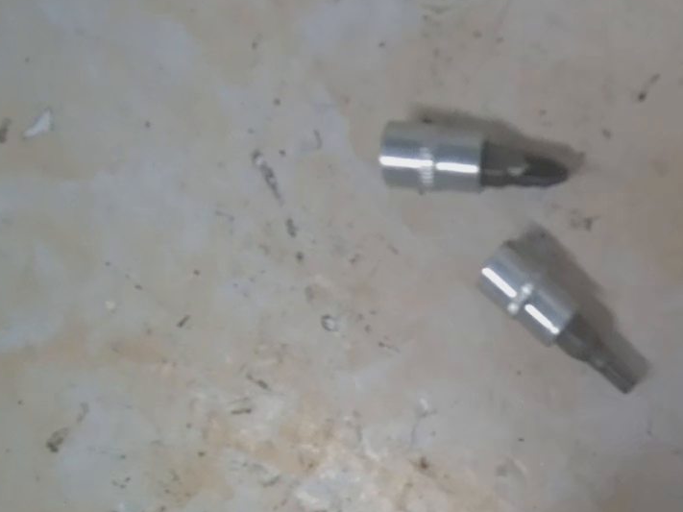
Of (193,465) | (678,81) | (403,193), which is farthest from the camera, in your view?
(193,465)

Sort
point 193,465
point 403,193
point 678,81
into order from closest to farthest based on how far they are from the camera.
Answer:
1. point 678,81
2. point 403,193
3. point 193,465

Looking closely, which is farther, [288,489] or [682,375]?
[288,489]

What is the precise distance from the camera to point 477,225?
0.123m

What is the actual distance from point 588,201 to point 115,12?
3.91 inches

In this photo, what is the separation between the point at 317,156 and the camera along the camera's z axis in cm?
13.7

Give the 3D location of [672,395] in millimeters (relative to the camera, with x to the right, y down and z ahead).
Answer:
(60, 23, 107)

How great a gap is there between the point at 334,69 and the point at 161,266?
53 millimetres

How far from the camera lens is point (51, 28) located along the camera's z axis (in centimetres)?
16.3

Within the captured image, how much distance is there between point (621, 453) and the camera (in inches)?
4.38

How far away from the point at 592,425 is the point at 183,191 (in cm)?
9.3

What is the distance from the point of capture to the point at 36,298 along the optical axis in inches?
6.66

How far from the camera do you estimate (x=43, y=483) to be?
17.2 centimetres

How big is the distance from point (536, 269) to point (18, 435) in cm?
12.6

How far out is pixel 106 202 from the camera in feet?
0.524

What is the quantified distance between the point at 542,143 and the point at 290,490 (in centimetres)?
8.5

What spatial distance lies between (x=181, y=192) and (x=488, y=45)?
69 mm

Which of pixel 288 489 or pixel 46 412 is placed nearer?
pixel 288 489

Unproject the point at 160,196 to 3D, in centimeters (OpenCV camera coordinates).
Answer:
(-3.3, -1.0, 15.4)

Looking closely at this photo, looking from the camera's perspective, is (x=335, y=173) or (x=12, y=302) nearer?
(x=335, y=173)

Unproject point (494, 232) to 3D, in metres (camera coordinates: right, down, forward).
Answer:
(0.029, -0.004, 0.122)

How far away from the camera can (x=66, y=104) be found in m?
0.162

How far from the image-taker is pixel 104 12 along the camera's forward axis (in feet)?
0.515
